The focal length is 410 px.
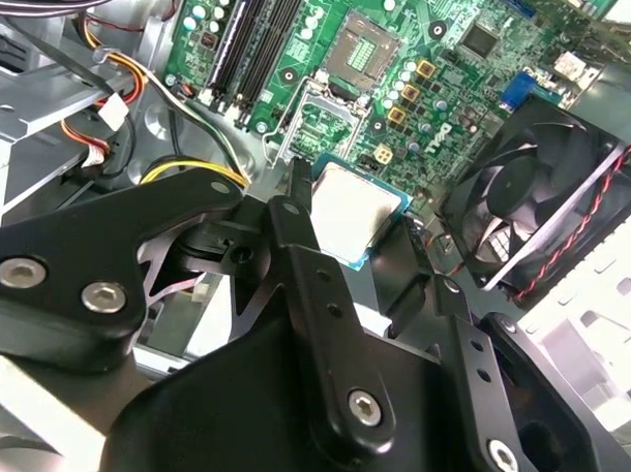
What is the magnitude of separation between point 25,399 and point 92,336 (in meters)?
0.01

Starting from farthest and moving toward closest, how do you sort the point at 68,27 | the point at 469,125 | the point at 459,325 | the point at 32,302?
the point at 469,125, the point at 68,27, the point at 459,325, the point at 32,302

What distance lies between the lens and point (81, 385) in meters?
0.06

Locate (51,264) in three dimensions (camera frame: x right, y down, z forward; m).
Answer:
(-0.042, 0.005, 0.065)

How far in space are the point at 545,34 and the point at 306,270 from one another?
0.28m

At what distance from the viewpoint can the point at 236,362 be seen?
0.07m

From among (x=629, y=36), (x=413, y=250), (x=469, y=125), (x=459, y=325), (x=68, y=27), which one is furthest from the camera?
(x=469, y=125)

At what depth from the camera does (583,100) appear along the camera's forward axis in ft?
0.83

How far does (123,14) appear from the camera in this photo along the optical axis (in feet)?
0.94

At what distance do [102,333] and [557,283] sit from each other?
19.7cm

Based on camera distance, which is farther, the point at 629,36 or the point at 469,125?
the point at 469,125

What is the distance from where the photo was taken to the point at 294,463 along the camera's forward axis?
57mm

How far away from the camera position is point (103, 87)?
0.768 feet

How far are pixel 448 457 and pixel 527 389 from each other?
44 mm

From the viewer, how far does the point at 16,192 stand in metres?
0.21

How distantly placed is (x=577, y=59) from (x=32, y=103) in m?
0.31

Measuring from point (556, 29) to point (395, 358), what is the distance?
28.8 cm

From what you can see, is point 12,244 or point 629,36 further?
point 629,36

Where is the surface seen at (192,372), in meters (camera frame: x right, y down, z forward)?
(-0.019, 0.021, 0.063)

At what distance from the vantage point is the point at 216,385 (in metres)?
0.06

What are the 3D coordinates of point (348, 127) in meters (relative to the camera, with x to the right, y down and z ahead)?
(0.025, -0.082, 0.310)

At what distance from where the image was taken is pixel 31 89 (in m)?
0.20

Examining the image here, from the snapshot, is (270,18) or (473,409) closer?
(473,409)
